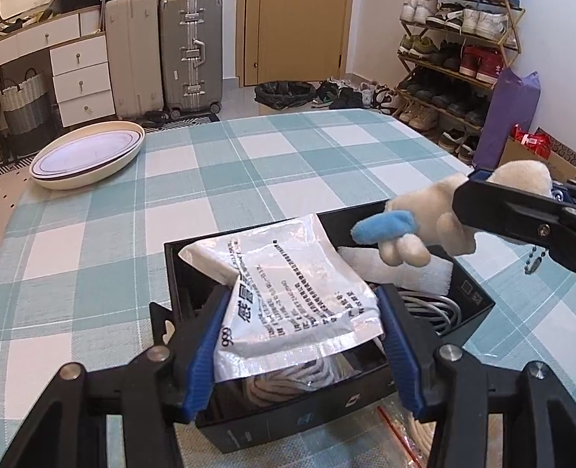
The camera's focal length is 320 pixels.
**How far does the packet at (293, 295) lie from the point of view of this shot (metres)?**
0.114 metres

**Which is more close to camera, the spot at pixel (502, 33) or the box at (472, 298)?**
the box at (472, 298)

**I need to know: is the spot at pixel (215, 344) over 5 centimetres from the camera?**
yes

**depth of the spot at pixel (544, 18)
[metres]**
0.802 metres

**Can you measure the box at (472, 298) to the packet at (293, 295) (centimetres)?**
13.3 centimetres

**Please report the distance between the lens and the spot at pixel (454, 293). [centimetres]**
19.1 centimetres

